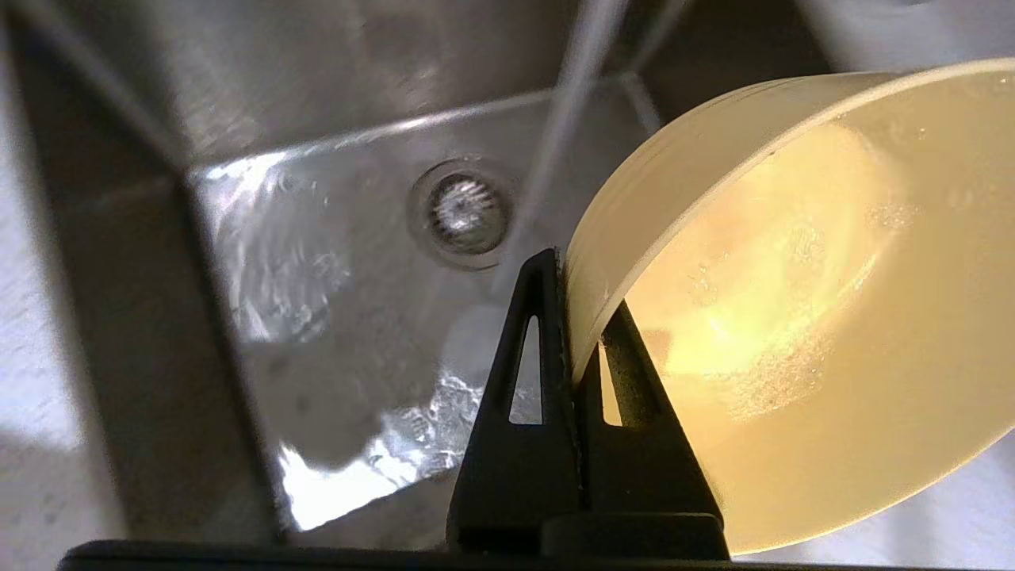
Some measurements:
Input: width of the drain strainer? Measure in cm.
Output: Approx. 10.0 cm.
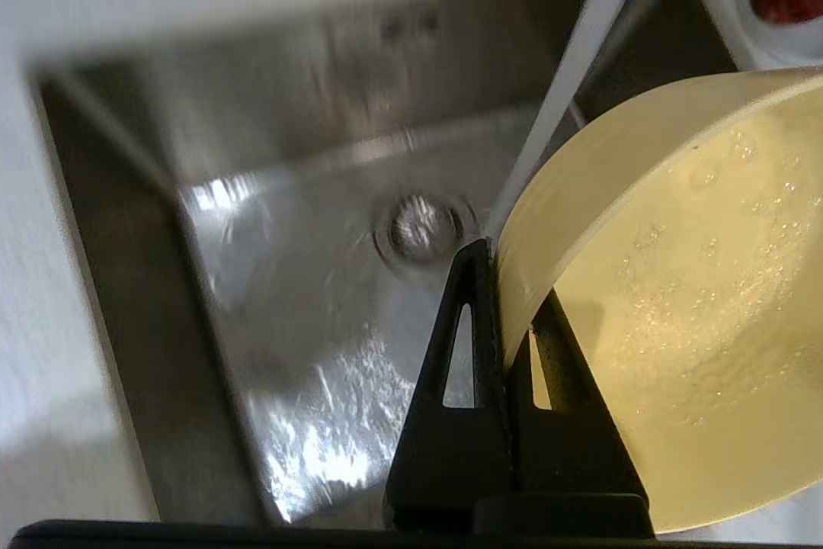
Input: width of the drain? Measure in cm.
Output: Approx. 11.4 cm.
